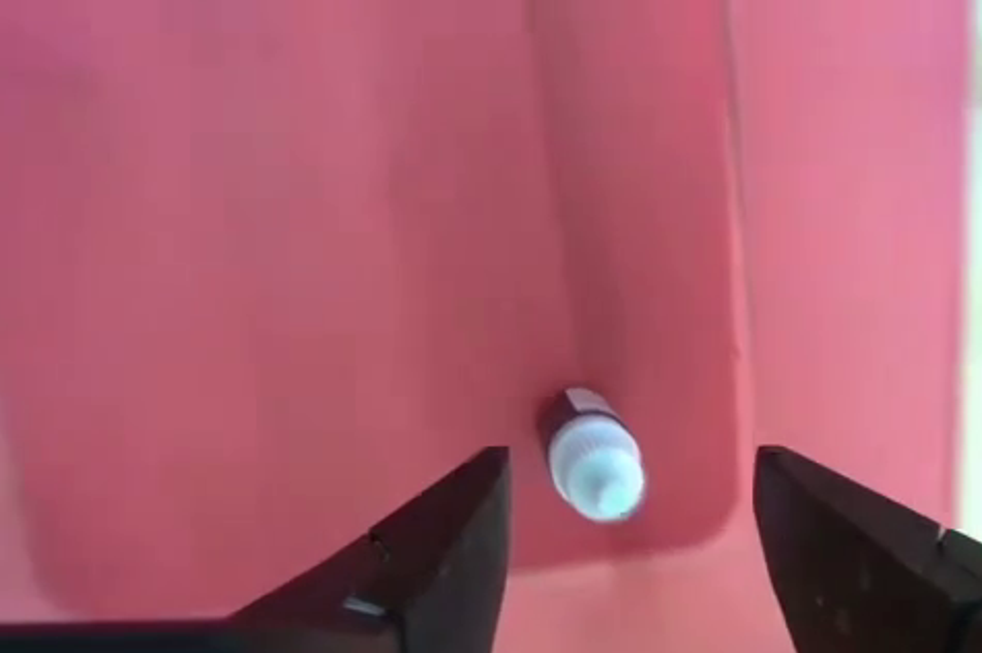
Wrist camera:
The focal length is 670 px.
Q: Forward distance along the gripper's axis, fingertips to the small white-capped bottle near (594, 455)?
A: 1.4 centimetres
Q: Estimate the left/right move needed to align the gripper with the small white-capped bottle near (594, 455).
A: left by 0.9 centimetres
